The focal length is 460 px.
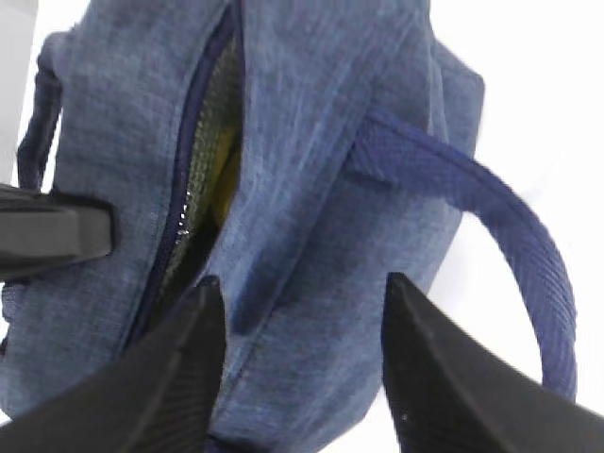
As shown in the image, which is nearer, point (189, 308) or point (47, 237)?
point (189, 308)

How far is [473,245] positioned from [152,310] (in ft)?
0.62

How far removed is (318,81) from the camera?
13.4cm

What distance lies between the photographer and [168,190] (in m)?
0.20

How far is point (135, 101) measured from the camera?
0.18 metres

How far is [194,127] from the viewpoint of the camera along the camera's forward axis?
0.19 metres

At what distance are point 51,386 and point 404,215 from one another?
17.9cm

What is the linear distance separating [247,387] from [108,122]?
0.12m

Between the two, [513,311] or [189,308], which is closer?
[189,308]

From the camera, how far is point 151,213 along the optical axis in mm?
211

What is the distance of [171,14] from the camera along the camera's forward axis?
6.83 inches

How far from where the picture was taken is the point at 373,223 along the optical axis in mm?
149

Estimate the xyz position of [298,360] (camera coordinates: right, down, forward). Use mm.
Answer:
(-2, 50, 154)

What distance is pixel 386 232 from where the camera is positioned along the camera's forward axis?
151mm

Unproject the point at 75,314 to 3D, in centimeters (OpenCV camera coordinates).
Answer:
(-10.5, 4.8, 21.3)

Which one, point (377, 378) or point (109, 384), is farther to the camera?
point (377, 378)

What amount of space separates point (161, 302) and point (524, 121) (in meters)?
0.23
